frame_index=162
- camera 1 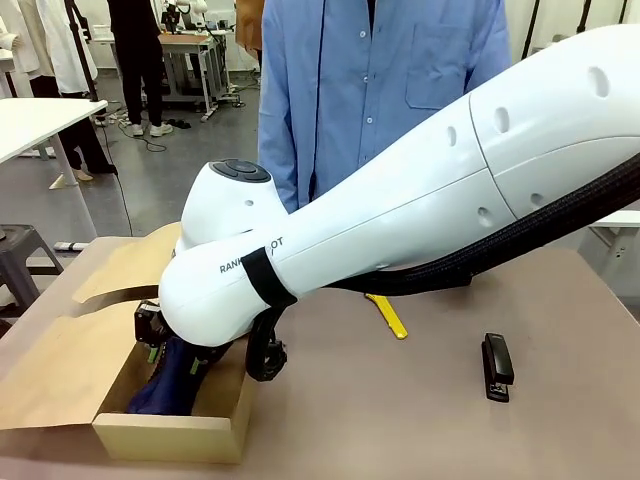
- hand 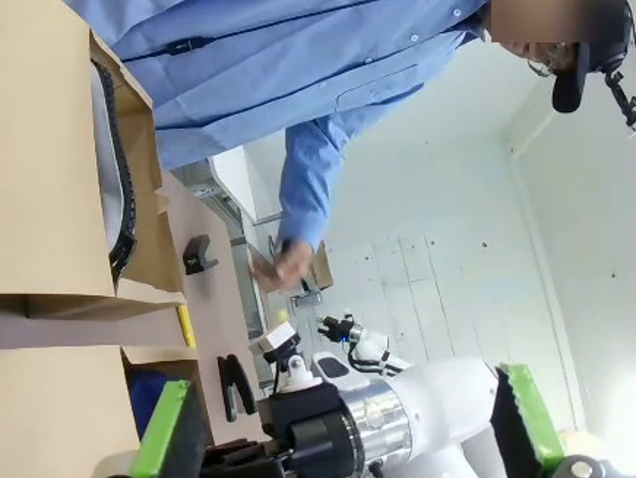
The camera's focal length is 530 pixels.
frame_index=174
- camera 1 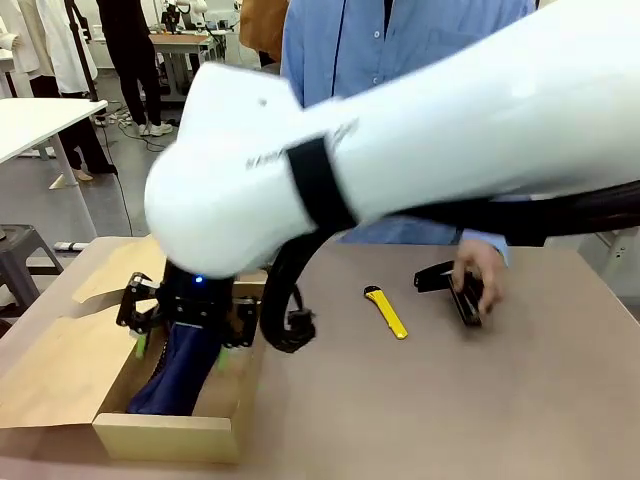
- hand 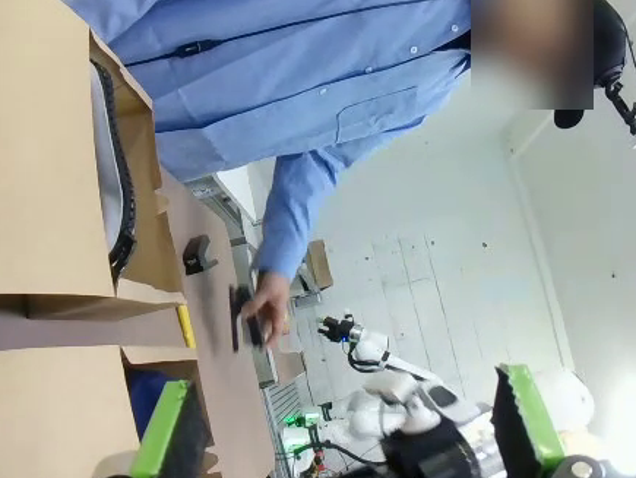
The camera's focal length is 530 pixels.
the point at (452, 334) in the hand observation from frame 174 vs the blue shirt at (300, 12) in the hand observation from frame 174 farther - The point at (452, 334) in the hand observation from frame 174.
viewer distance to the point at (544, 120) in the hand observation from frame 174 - 2.99 metres.
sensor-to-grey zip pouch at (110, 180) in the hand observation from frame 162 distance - 0.42 metres.
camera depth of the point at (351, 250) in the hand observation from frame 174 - 3.61 metres.
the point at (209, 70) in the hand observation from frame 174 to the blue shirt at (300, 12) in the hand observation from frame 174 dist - 0.15 metres.
